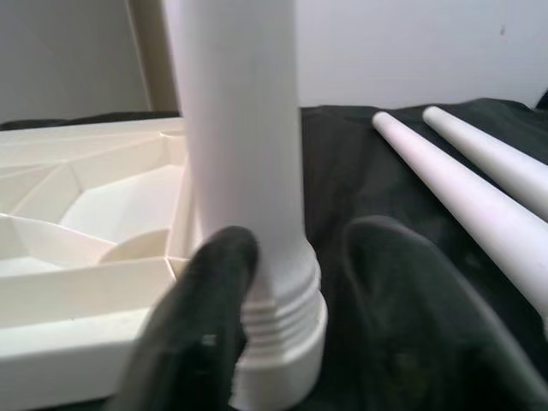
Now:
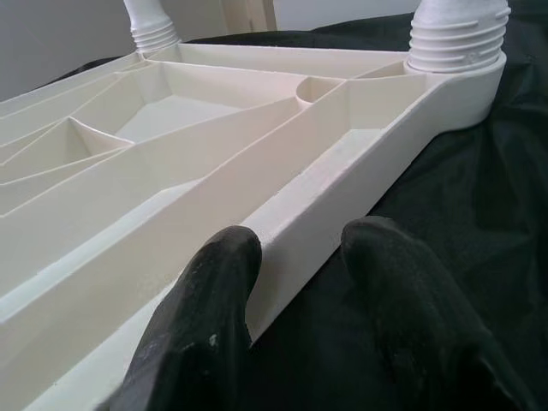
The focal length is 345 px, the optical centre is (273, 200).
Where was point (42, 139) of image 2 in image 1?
out of view
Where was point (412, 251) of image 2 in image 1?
on the gripper
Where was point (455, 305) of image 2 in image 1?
on the gripper
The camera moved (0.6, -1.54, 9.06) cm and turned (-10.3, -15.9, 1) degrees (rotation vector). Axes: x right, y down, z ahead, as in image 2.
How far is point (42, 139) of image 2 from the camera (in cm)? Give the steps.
Same point in image 1: out of view, so can't triangulate
Depth ~ 21.2 cm
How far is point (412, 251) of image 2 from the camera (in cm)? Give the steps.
Same point in image 1: it moves with the camera, so can't triangulate
Depth ~ 7.2 cm
